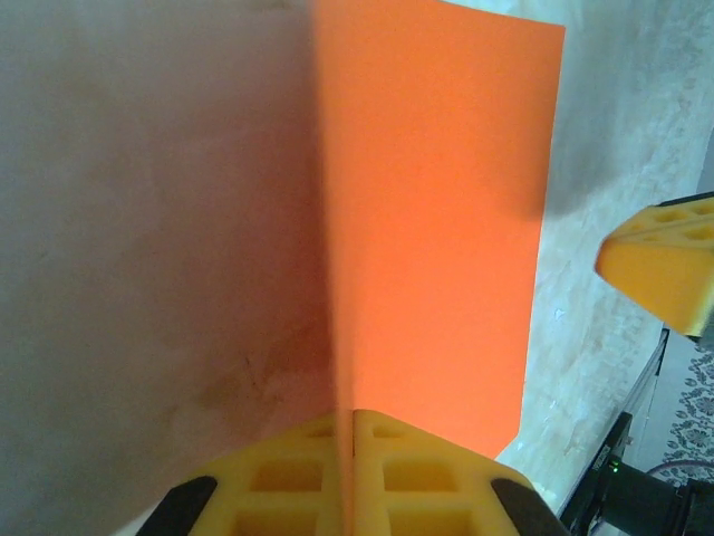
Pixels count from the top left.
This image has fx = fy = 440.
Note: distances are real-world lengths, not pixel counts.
Euclidean the point at <365, 245>–the point at <627, 211>: 27.2 cm
the point at <337, 135> ↔ the point at <665, 246> distance: 12.4 cm
range the point at <45, 326> to the point at <61, 344>: 0.4 cm
the point at <665, 246> vs the point at <365, 245> nearer: the point at <365, 245>
distance camera to the point at <61, 344>: 6.8 cm
distance camera to the point at <627, 211>: 30.5 cm
the point at <45, 326> distance from lens: 6.6 cm
